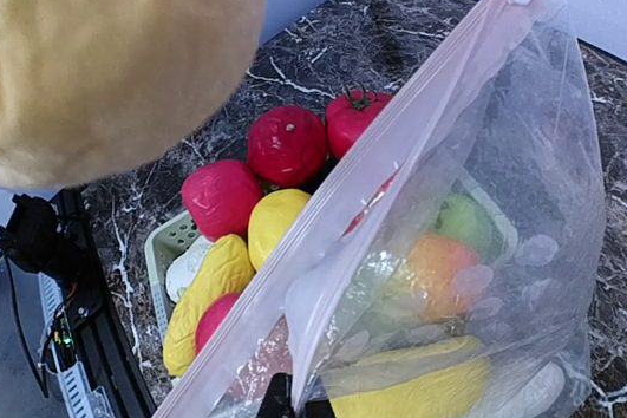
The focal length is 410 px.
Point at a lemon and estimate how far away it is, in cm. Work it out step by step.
Position in the image: (275, 213)
Endpoints: (249, 249), (293, 189)
Apparent span = √((293 - 249)² + (249 - 189)²) = 74 px
True span ≈ 5.9 cm
Depth = focal length × true span / apparent span = 410 × 5.9 / 74 = 32.7 cm
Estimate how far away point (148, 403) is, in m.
0.375
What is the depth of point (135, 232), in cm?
53.6
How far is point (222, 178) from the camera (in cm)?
33.6
